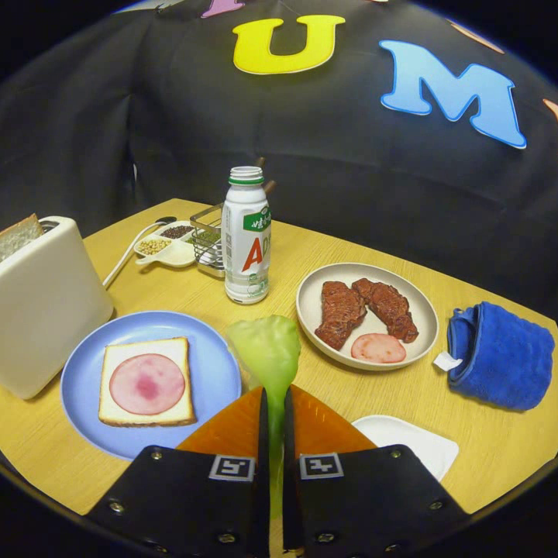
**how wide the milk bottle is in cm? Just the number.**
6.1

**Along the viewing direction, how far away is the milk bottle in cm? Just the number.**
29.4

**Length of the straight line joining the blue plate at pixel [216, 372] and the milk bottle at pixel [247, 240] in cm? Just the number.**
17.6

